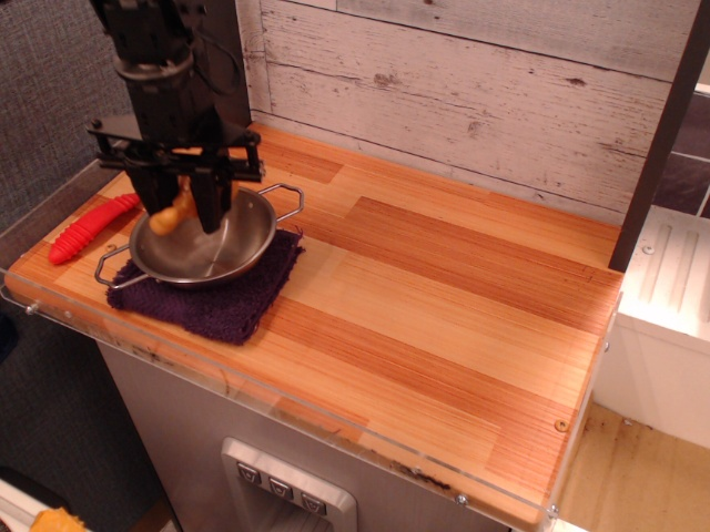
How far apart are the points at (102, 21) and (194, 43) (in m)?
0.050
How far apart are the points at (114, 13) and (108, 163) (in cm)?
10.4
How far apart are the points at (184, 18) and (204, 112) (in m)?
0.068
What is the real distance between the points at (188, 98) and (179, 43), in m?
0.030
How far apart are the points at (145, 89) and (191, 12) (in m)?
0.046
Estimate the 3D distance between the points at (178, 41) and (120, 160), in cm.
8.8
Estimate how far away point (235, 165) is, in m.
0.391
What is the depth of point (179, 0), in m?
0.328
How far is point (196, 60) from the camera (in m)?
0.376
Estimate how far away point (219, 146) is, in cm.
37.7
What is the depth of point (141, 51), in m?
0.340
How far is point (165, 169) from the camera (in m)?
0.400
